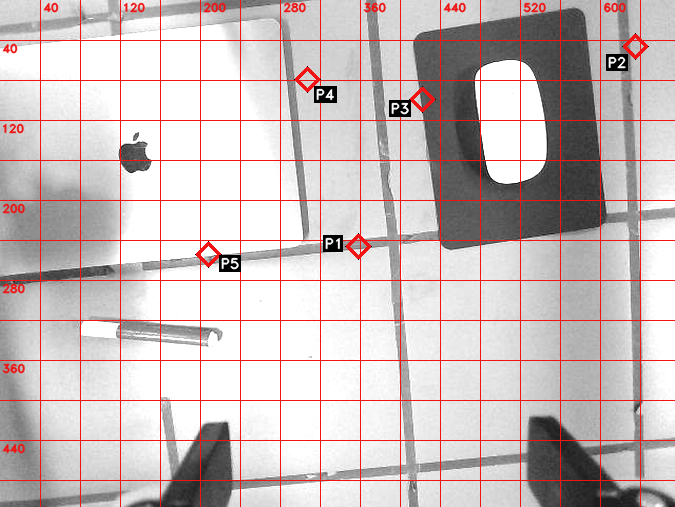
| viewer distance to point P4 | 0.47 m. |
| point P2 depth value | 0.46 m. |
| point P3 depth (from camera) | 0.47 m. |
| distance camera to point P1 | 0.48 m. |
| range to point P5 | 0.48 m. |
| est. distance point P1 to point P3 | 0.15 m. |
